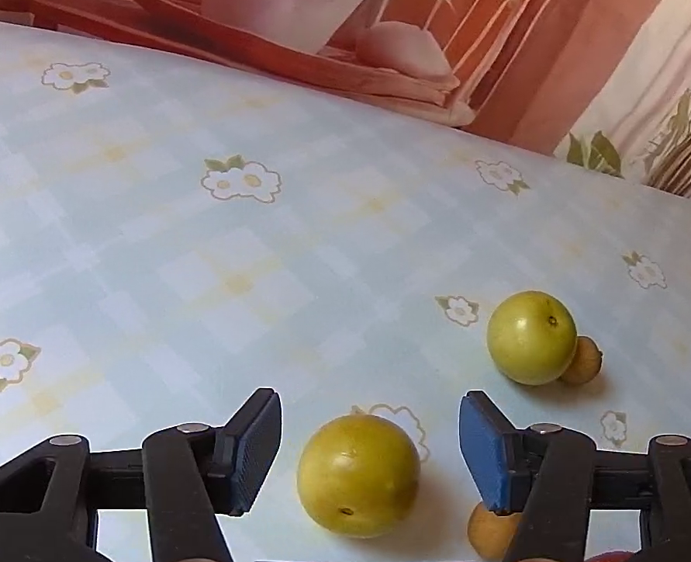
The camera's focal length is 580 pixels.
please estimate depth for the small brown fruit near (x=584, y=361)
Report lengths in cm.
Approx. 29.1 cm.
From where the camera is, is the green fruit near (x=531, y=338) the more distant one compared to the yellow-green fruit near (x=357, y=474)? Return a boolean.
True
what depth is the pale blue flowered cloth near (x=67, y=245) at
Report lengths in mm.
Approx. 252 mm.
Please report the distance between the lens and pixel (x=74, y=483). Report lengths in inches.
Approx. 3.1 in.
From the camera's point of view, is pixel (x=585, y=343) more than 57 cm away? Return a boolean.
False
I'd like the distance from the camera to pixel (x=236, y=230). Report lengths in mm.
Approx. 295 mm.
